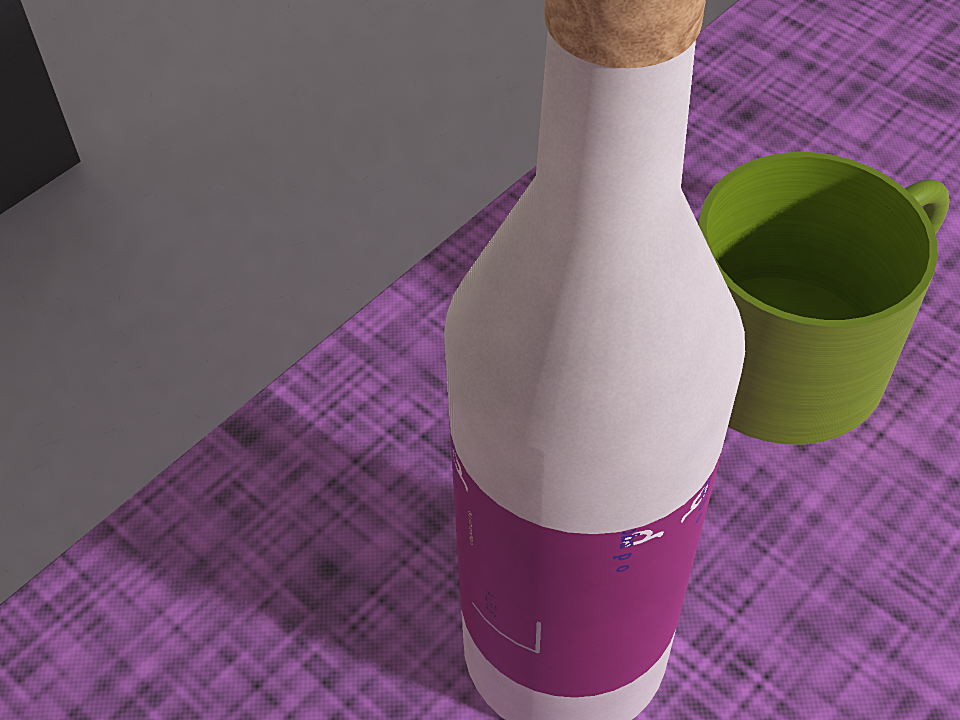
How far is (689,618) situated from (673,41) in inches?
11.48

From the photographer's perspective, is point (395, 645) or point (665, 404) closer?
point (665, 404)

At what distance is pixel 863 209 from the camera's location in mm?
515

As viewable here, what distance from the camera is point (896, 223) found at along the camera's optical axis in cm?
50.4

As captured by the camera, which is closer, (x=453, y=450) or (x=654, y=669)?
(x=453, y=450)

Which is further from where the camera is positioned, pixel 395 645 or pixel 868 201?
pixel 868 201

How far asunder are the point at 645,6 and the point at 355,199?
1595 millimetres

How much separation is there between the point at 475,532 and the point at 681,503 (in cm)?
6.2

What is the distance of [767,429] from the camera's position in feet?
1.679

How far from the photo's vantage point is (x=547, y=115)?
253 mm

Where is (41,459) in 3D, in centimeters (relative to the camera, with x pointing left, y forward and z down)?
(53.7, 153.8, 12.2)

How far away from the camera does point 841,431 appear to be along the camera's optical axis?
516mm

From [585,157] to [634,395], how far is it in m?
0.063

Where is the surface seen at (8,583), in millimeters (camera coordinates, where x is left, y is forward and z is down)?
(540, 1438, 256)

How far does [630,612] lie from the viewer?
14.47 inches

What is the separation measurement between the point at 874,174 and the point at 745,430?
11.5 centimetres

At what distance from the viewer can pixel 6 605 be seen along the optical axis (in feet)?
1.574

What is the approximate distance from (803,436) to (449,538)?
150 mm

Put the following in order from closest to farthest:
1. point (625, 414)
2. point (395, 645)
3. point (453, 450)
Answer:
point (625, 414) → point (453, 450) → point (395, 645)

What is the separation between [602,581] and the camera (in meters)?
0.347

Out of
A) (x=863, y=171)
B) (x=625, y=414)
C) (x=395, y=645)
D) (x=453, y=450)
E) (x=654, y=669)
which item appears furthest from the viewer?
(x=863, y=171)

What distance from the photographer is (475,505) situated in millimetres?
344

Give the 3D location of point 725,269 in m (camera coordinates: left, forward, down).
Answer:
(-0.108, 0.552, -0.040)
